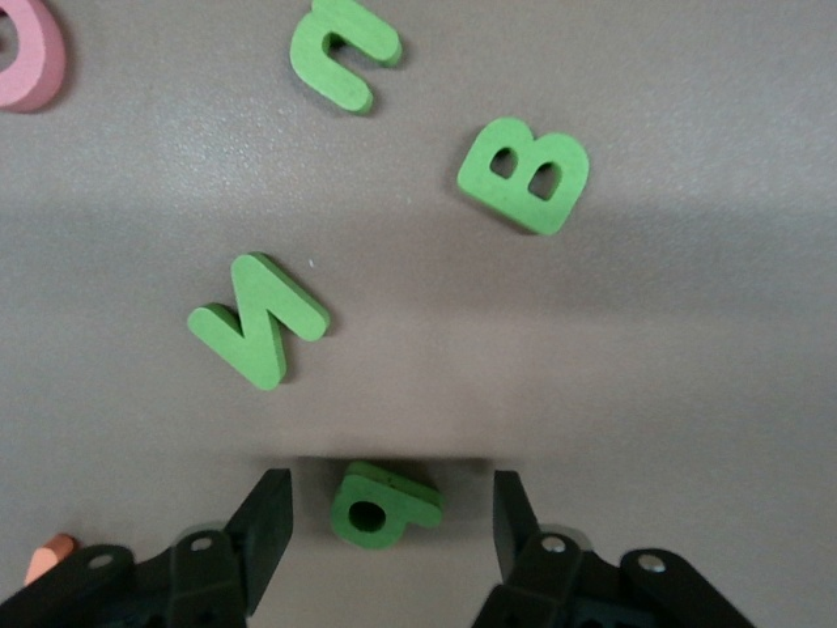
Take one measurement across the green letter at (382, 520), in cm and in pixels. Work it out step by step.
Real size: about 2.5 cm
Edge pixels: (372, 549), (400, 475)
Apparent size = sqrt((400 - 372)^2 + (549 - 475)^2) = 79 px
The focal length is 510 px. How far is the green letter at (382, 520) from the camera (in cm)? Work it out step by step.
Depth = focal length * real size / apparent size = 510 * 2.5 / 79 = 16.1 cm
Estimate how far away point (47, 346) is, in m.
0.156
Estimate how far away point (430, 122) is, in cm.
13.8
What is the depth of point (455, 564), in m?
0.168
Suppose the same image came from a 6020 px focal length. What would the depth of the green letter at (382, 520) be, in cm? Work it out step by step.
Depth = focal length * real size / apparent size = 6020 * 2.5 / 79 = 190.5 cm
